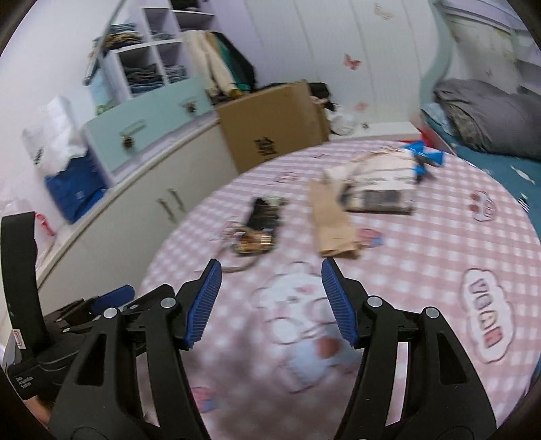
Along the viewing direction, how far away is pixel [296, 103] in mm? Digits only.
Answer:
859
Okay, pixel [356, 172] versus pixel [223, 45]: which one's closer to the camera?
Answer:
pixel [356, 172]
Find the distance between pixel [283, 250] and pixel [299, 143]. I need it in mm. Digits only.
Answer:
840
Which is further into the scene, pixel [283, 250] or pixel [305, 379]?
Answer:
pixel [283, 250]
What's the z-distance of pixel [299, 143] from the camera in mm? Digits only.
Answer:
981
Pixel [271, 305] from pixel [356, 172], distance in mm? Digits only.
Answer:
205
